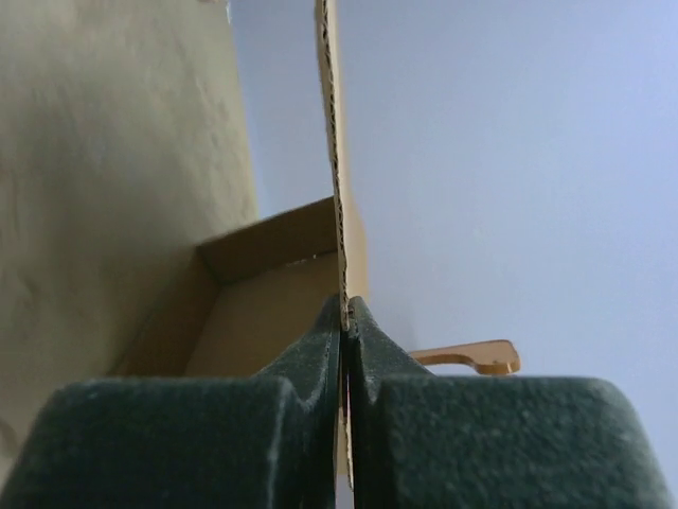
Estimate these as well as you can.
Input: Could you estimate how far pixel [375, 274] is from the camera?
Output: I'd estimate 59.7 centimeters.
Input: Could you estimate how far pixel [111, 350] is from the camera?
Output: I'd estimate 32.0 centimeters.
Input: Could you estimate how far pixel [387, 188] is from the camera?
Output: I'd estimate 59.8 centimeters.
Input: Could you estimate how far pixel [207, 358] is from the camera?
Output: I'd estimate 38.4 centimeters.
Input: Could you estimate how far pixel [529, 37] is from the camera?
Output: I'd estimate 55.4 centimeters.
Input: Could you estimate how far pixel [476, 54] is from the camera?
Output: I'd estimate 57.2 centimeters.
